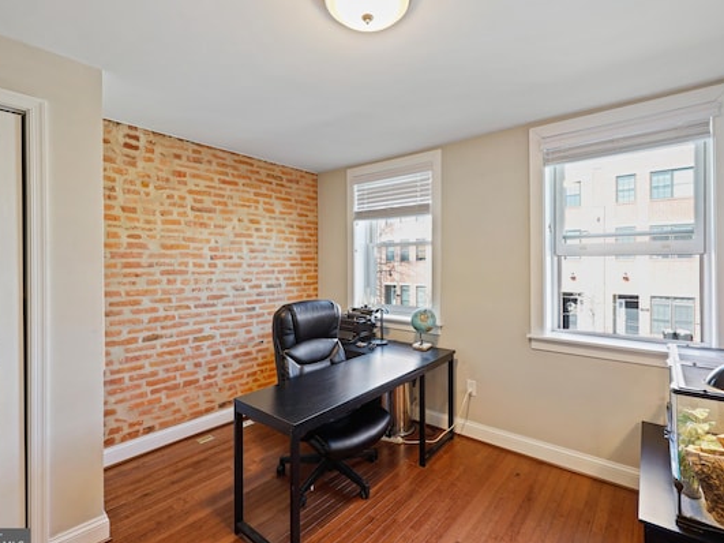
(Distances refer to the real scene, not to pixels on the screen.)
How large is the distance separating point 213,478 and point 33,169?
6.71 feet

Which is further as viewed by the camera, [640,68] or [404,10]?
[640,68]

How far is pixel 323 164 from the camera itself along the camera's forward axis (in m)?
3.71

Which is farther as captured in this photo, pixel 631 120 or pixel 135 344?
pixel 135 344

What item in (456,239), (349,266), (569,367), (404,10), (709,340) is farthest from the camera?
(349,266)

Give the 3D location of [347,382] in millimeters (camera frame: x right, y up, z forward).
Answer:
(-85, -660, 2176)

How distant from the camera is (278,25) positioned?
1.55 meters

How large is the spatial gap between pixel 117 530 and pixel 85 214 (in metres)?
1.66

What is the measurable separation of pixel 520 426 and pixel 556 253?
130 cm

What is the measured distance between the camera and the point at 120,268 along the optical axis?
265 cm

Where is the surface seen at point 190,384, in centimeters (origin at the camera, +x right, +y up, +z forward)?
(-140, -92, 303)

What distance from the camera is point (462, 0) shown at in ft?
4.54

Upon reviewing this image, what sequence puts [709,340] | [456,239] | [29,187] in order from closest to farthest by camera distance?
1. [29,187]
2. [709,340]
3. [456,239]

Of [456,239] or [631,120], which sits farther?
[456,239]

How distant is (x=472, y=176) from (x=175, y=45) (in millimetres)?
2137

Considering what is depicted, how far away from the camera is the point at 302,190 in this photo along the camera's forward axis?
12.8 feet

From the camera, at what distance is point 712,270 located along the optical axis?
1983 mm

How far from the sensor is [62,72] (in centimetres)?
179

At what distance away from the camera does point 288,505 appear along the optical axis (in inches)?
85.8

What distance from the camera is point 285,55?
1.78 m

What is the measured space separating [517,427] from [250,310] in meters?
2.45

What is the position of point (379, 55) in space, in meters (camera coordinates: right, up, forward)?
(0.09, 1.05, 1.76)

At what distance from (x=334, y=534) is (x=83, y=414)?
141cm
